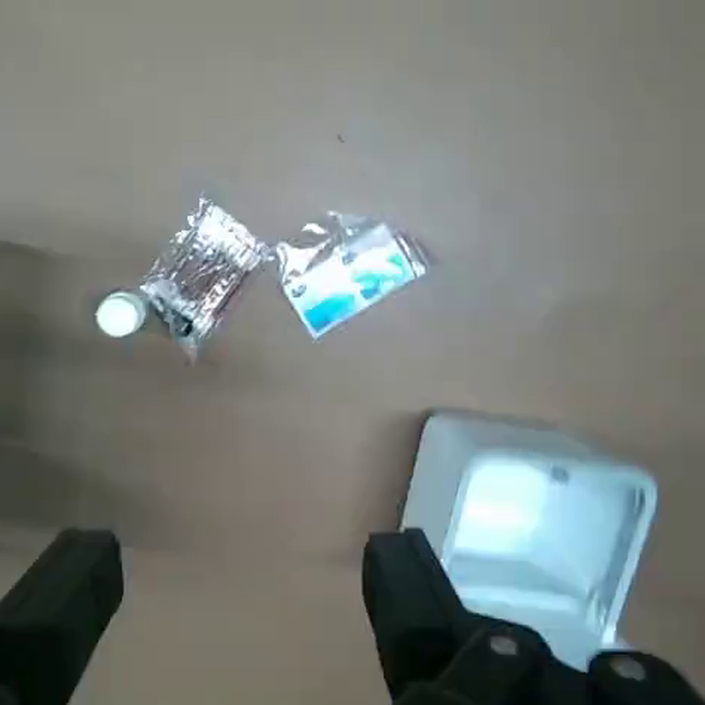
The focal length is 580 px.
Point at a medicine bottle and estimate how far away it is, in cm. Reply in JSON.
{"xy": [121, 314], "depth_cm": 43.0}
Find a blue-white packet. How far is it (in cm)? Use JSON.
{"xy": [344, 275], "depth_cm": 49.0}
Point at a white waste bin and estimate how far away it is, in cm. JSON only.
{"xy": [530, 521], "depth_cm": 53.8}
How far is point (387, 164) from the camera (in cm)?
47.2
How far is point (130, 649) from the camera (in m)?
0.556
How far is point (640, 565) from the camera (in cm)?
56.3
